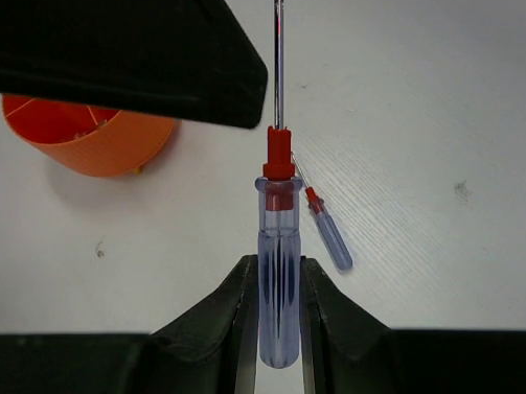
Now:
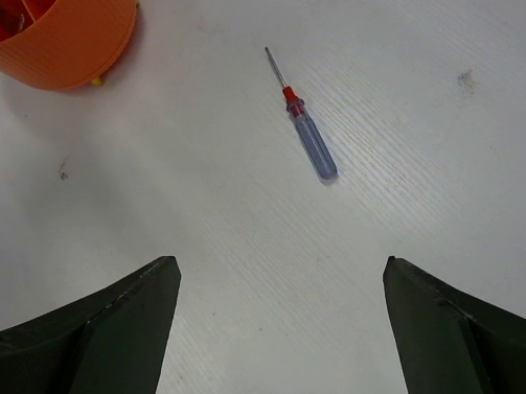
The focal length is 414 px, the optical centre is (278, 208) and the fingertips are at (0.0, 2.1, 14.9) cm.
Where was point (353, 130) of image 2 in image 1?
[366, 227]
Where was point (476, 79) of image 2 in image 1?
[470, 189]
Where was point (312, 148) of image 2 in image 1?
[330, 242]
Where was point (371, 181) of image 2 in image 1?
[383, 274]
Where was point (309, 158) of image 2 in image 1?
[327, 250]
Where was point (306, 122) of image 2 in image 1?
[326, 219]
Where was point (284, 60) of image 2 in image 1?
[306, 162]
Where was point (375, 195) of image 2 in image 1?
[386, 287]
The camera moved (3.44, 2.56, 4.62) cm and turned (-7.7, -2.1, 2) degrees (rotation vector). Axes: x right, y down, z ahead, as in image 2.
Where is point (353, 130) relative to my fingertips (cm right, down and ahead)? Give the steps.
Match in image 1: (366, 227)
Lens distortion: small
Corrected for the turn = (366, 227) rotated by (7.7, 2.1, -2) degrees = (382, 168)
Parallax in y = 168 - 130 = 38 px
Pixels from centre = 168 - 208 = -40 px
Depth = (focal length × move down - pixels from centre × move ahead) / parallax = (414 × 2.56 - (-40) × 4.62) / 38 = (1059.84 - (-184.8)) / 38 = 1244.64 / 38 = 32.8 cm
Right of the camera = (x - centre x) × depth / focal length = (353 - 278) × 32.8 / 414 = 5.9 cm
Down from the camera = (y - centre y) × depth / focal length = (130 - 208) × 32.8 / 414 = -6.2 cm
From the fingertips = (right, down, depth) - fingertips = (5.9, -6.2, 32.8) - (0.0, 2.1, 14.9) = (5.9, -8.3, 17.9) cm
Between the fingers? no
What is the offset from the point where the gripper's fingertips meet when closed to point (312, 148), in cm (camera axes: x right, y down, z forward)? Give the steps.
Match in image 1: (330, 242)
Lens distortion: small
Corrected for the turn = (330, 242) rotated by (7.7, 2.1, -2) degrees = (346, 184)
Parallax in y = 184 - 148 = 36 px
Pixels from centre = 184 - 208 = -24 px
Depth = (focal length × move down - pixels from centre × move ahead) / parallax = (414 × 2.56 - (-24) × 4.62) / 36 = (1059.84 - (-110.88)) / 36 = 1170.72 / 36 = 32.5 cm
Right of the camera = (x - centre x) × depth / focal length = (312 - 278) × 32.5 / 414 = 2.7 cm
Down from the camera = (y - centre y) × depth / focal length = (148 - 208) × 32.5 / 414 = -4.7 cm
From the fingertips = (right, down, depth) - fingertips = (2.7, -4.7, 32.5) - (0.0, 2.1, 14.9) = (2.7, -6.8, 17.6) cm
Between the fingers? no
